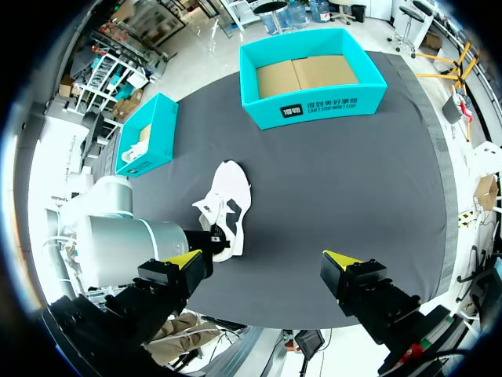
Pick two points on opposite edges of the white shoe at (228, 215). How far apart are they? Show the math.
Actual size: about 23.4 cm
Edge pixels: (214, 176), (242, 251)
Size in pixels = sqrt((242 - 214)^2 + (251 - 176)^2) = 80 px
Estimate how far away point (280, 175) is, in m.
0.460
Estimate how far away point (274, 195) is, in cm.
46.1
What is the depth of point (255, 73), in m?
0.493
